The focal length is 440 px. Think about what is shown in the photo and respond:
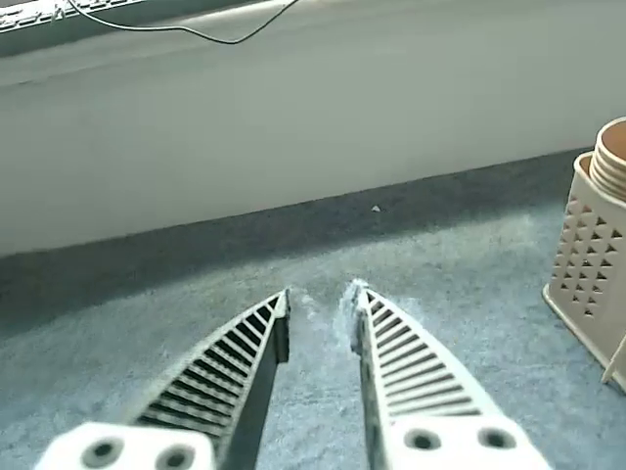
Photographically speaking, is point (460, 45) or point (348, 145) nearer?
point (460, 45)

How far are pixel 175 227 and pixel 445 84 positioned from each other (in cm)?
39.9

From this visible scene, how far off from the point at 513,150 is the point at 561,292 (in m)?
0.262

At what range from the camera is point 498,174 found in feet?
1.896

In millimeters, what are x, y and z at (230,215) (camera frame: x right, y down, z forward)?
(-119, -27, 637)

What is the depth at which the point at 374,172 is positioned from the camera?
0.613m

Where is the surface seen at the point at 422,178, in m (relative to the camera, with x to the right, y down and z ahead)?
(0.152, -0.078, 0.614)

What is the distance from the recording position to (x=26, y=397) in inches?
18.56

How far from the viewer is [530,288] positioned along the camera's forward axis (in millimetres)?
451

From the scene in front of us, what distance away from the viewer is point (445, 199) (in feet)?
1.848

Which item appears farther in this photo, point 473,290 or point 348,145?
point 348,145

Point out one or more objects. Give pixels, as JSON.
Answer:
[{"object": "basket", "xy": [586, 279]}, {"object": "cups", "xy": [612, 158]}]

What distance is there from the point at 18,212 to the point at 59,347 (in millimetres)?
216

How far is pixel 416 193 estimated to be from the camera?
0.582m

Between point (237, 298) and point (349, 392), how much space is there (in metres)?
0.175

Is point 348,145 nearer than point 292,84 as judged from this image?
No

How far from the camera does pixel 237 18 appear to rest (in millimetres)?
442

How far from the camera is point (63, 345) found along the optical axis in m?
0.510
